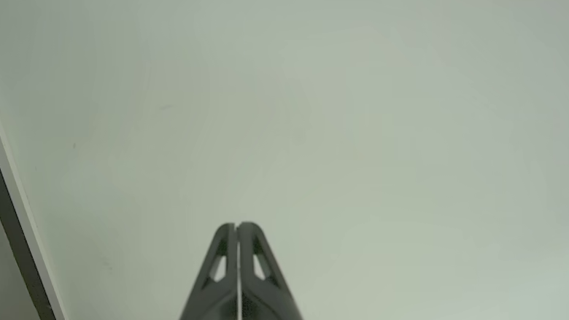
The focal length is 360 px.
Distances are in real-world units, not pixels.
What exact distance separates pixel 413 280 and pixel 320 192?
0.325 metres

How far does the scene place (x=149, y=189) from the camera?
2.172 ft

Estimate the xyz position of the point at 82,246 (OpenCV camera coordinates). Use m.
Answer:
(-0.436, 0.183, 0.700)

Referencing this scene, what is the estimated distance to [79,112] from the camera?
588mm

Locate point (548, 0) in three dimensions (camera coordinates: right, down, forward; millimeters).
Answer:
(391, -236, 605)

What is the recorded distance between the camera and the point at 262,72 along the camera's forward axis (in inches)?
23.67

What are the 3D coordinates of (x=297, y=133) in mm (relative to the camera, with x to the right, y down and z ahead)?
(22, -45, 651)

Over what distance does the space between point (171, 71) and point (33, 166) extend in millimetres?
332

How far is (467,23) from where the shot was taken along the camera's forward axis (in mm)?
608

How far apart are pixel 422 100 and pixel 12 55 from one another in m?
0.686

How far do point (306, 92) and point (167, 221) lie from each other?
0.367 m

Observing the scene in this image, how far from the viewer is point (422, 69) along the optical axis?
24.80 inches

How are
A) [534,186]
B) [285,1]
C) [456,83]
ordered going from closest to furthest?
[285,1], [456,83], [534,186]

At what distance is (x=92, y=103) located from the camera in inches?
23.01

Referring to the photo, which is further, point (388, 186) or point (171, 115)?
point (388, 186)

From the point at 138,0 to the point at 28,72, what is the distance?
227 mm

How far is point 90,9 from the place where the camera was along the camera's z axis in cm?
52.9

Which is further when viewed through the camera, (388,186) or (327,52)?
(388,186)

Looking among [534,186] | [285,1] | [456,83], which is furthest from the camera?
[534,186]

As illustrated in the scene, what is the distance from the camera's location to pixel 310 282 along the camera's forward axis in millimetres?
799

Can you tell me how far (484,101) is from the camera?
0.663 m

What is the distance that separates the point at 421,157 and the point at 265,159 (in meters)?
0.284

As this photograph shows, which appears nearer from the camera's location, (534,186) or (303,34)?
(303,34)
